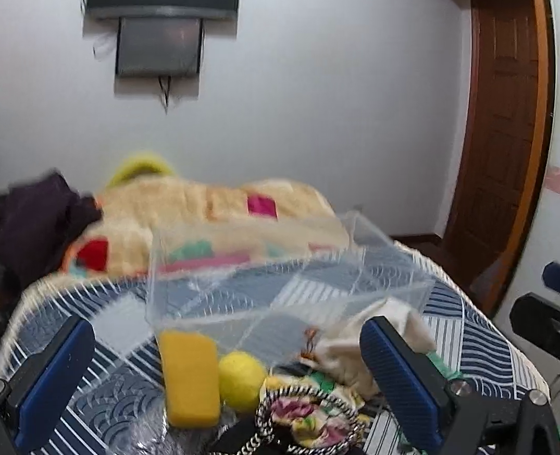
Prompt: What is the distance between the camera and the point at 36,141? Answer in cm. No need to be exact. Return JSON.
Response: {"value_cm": 122}

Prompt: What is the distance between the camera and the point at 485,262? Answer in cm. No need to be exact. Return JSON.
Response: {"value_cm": 192}

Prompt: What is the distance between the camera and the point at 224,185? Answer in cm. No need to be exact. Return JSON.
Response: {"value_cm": 169}

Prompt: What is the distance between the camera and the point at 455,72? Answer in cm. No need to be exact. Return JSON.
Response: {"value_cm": 196}

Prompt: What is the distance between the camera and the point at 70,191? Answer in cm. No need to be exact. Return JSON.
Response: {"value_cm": 67}

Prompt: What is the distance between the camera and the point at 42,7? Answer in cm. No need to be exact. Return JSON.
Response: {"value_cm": 96}

